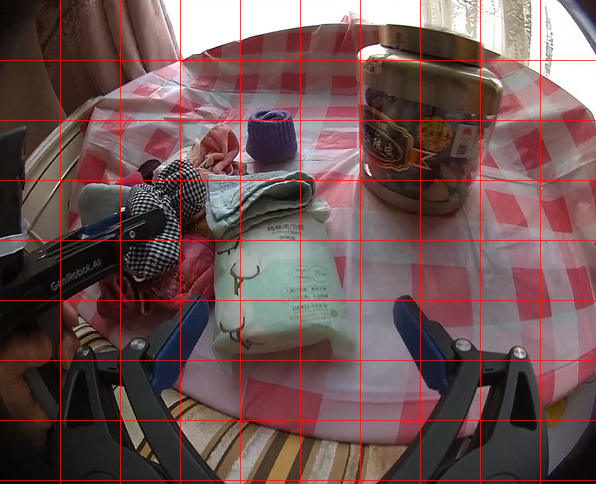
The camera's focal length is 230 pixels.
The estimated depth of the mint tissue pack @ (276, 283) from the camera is 137 millimeters.
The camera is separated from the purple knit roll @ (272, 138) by 256 millimeters.
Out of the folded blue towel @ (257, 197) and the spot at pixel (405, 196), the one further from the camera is the spot at pixel (405, 196).
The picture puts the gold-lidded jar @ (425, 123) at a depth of 133 millimeters.
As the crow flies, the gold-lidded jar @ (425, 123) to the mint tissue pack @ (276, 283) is 150 millimeters.
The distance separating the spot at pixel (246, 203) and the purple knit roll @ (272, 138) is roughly 132 millimeters.
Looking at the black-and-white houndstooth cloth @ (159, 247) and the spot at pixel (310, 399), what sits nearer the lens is the spot at pixel (310, 399).
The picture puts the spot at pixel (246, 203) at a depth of 160 millimeters.
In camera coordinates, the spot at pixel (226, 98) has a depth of 441 millimeters.
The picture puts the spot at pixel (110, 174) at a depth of 302 millimeters.
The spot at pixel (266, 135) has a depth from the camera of 253 millimeters.
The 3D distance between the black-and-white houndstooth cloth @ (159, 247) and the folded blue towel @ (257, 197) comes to 84 millimeters.
